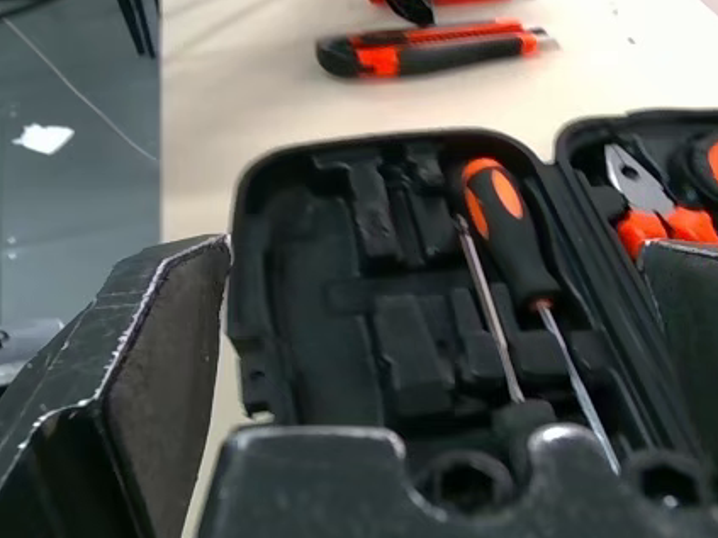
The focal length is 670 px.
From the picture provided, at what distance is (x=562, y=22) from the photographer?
0.46 meters

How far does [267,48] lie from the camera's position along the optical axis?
0.44 meters

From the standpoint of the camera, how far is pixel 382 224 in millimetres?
292

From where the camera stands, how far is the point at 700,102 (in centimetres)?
40.2

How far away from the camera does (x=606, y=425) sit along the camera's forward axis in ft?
0.80

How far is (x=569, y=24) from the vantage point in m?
0.46

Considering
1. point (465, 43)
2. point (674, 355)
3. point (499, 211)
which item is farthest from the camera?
point (465, 43)

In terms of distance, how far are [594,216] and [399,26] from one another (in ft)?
0.77

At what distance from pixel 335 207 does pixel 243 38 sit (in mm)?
197

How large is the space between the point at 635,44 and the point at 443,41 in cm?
14.3

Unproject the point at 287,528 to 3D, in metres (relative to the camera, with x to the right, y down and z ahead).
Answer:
(-0.005, 0.018, 0.049)

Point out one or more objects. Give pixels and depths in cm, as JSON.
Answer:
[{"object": "black-orange-handled screwdriver", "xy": [511, 233], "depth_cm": 28.1}]

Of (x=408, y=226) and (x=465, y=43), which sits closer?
(x=408, y=226)

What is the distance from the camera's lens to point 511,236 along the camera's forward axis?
28.1cm

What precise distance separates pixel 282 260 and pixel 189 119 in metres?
0.14

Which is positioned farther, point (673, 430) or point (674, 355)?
point (673, 430)

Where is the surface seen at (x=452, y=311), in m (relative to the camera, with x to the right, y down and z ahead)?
(0.037, 0.016, 0.264)

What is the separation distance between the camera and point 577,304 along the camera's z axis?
262mm
